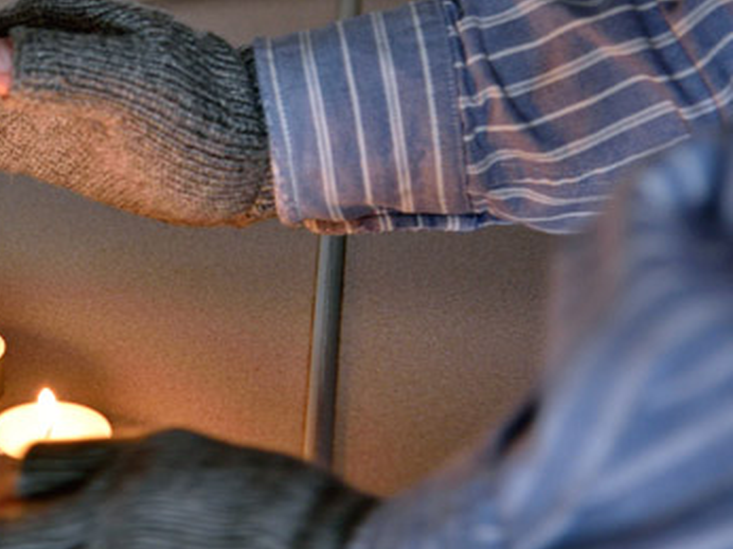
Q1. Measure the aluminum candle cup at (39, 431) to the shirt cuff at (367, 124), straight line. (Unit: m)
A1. 0.170 m

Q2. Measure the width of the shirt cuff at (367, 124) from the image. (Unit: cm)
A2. 7.4 cm

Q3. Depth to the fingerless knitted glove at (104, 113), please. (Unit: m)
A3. 0.681 m

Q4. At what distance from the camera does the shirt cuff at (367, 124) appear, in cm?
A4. 71.9 cm

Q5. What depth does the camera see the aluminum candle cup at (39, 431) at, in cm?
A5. 63.6 cm

